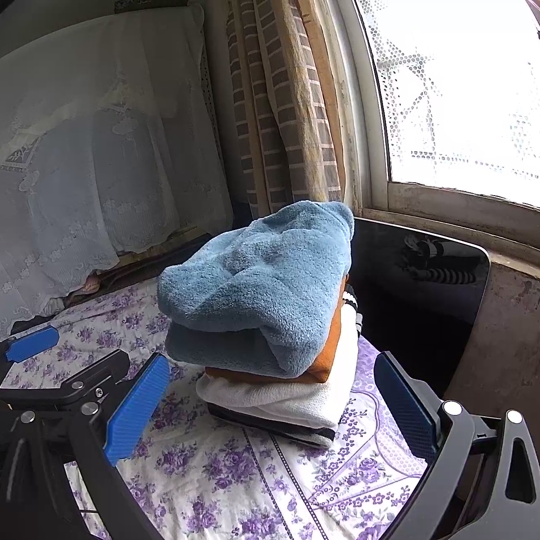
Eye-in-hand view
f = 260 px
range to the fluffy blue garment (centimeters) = 18.2
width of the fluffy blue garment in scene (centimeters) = 16.6
